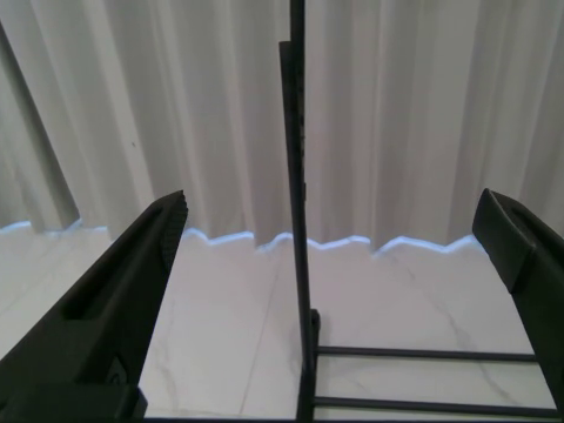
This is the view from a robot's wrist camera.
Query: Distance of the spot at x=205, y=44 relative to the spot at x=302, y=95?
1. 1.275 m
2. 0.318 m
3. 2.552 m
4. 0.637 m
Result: 4. 0.637 m
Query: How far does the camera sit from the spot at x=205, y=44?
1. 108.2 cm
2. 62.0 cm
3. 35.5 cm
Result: 1. 108.2 cm
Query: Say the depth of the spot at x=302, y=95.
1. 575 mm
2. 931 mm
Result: 1. 575 mm
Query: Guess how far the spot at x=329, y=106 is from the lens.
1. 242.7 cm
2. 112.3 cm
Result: 2. 112.3 cm
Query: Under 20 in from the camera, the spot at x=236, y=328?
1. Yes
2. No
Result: 2. No
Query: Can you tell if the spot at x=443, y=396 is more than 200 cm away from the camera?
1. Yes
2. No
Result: 2. No
